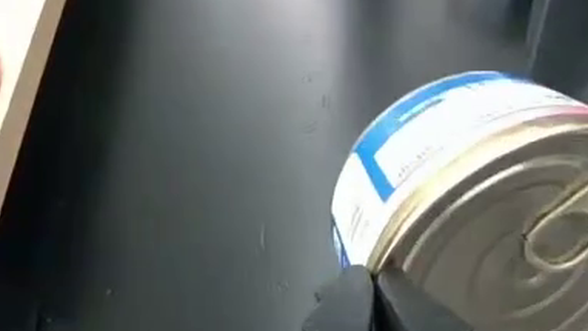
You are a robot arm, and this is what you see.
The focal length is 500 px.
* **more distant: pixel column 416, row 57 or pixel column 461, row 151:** Pixel column 416, row 57.
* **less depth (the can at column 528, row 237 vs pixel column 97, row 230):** The can at column 528, row 237.
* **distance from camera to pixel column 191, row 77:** 0.23 m.
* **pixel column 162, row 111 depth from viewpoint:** 0.22 m.
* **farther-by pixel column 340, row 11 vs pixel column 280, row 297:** 0.09 m.
